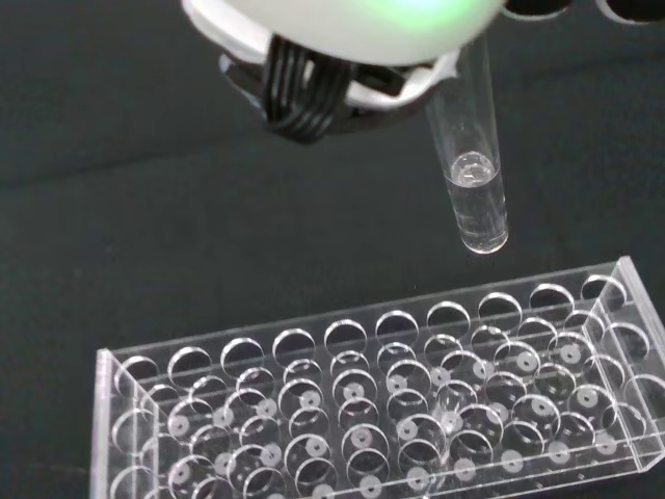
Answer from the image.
Of the pair the point at [639, 315] and the point at [201, 308], the one farther out is the point at [201, 308].
Of the pair the point at [49, 119] and the point at [9, 431], the one farther out is the point at [49, 119].
Of the pair the point at [516, 83] and the point at [255, 472], the one farther out is the point at [516, 83].
Along the camera's viewing axis, the point at [586, 155] is 430 millimetres out.
